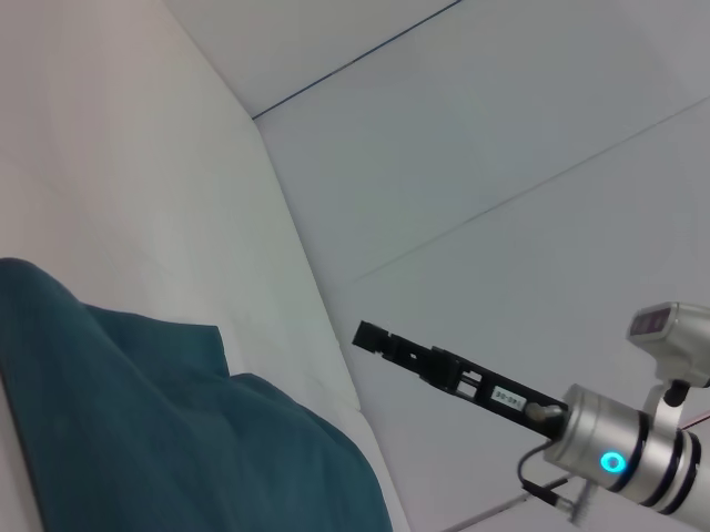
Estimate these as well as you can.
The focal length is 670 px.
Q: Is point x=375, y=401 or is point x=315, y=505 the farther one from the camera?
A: point x=375, y=401
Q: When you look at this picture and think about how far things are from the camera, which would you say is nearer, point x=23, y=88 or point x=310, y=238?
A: point x=23, y=88
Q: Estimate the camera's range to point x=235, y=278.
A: approximately 25.8 in
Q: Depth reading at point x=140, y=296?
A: approximately 17.6 in
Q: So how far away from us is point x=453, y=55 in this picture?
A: approximately 41.9 in
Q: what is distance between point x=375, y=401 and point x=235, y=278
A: approximately 13.5 in
